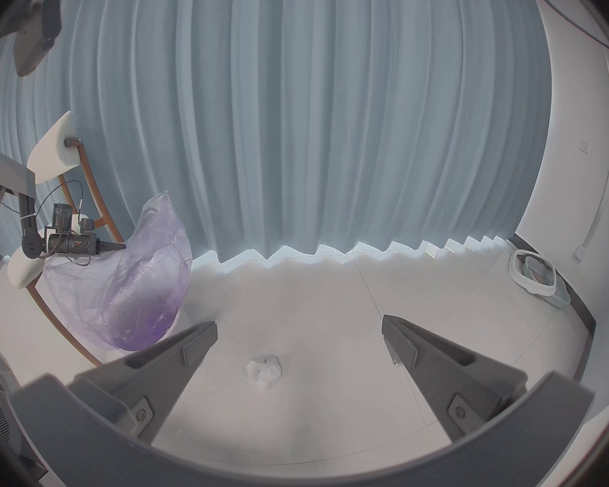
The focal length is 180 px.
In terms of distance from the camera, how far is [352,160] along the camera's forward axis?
615mm

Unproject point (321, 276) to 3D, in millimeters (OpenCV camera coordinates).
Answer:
(74, 142, 780)

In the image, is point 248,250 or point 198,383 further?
point 248,250

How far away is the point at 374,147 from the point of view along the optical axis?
58.3cm

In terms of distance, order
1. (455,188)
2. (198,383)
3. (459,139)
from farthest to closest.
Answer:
(455,188)
(459,139)
(198,383)

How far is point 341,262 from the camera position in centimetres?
85.6

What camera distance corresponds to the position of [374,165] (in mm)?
632

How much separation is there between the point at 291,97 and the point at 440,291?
943 mm

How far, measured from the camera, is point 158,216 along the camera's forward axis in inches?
12.88

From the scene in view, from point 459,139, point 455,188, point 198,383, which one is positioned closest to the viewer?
point 198,383

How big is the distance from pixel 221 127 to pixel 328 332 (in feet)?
2.51

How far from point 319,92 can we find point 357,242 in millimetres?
695

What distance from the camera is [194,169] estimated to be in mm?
566

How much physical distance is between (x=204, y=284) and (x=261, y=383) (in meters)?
0.47

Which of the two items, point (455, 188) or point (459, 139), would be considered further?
point (455, 188)

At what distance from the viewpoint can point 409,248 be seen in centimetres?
93.4

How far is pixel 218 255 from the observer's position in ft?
2.58

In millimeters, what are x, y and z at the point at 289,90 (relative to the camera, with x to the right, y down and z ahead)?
(-49, -482, 471)

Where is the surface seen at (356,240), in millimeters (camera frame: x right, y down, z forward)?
(250, -14, 870)

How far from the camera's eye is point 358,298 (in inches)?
26.88

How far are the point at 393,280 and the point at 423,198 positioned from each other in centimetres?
37.8

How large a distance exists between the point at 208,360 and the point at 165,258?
0.36 m

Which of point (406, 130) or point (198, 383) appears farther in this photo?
point (406, 130)
